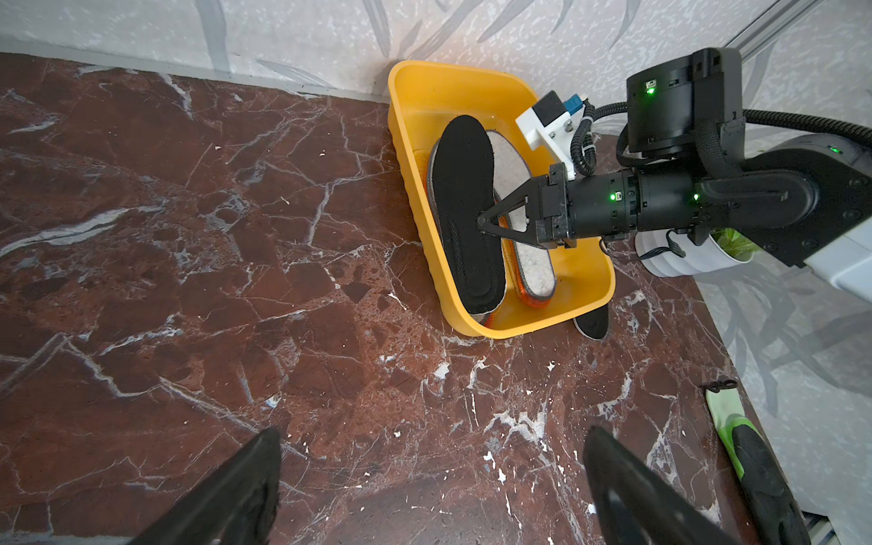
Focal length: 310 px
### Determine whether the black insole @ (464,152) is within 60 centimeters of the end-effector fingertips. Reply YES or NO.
YES

